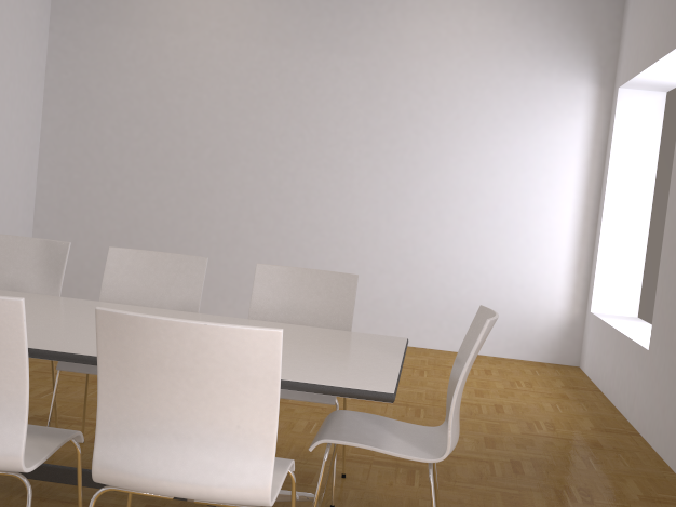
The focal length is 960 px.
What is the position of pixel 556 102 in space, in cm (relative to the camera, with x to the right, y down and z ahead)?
(193, -133, 850)

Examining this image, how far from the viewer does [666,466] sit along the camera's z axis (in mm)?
5212

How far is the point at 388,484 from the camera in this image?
4.31 metres

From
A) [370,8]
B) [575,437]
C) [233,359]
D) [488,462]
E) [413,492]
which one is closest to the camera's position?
[233,359]

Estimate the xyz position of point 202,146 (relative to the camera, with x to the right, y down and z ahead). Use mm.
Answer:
(-1251, -986, 8850)

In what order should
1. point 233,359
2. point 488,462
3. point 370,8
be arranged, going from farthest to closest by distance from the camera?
point 370,8 → point 488,462 → point 233,359

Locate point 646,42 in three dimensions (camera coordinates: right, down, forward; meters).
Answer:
(2.32, -1.58, 7.24)

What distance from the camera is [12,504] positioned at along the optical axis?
11.7 ft

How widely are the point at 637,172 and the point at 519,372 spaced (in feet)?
6.59

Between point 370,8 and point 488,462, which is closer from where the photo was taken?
point 488,462

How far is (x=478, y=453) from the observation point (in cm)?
506

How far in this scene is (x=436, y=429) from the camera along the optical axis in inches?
137

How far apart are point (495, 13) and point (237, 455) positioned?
270 inches

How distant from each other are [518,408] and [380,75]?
3.56 metres

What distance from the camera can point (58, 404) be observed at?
5.15 m

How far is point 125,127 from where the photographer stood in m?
8.92

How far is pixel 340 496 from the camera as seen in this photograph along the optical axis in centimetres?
406

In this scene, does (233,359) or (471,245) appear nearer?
(233,359)

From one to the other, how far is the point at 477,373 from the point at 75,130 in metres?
4.36

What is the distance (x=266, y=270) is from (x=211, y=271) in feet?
15.1

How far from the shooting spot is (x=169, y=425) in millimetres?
2412

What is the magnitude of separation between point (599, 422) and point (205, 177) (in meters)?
4.33
